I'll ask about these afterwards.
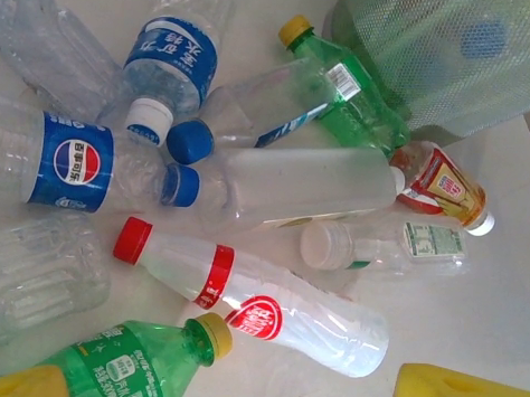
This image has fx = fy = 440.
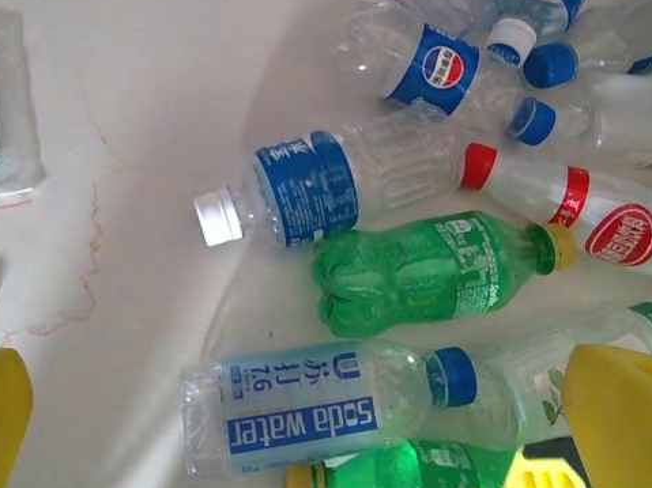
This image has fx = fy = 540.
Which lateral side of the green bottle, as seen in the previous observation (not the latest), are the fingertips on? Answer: right
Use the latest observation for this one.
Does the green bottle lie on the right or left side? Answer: right
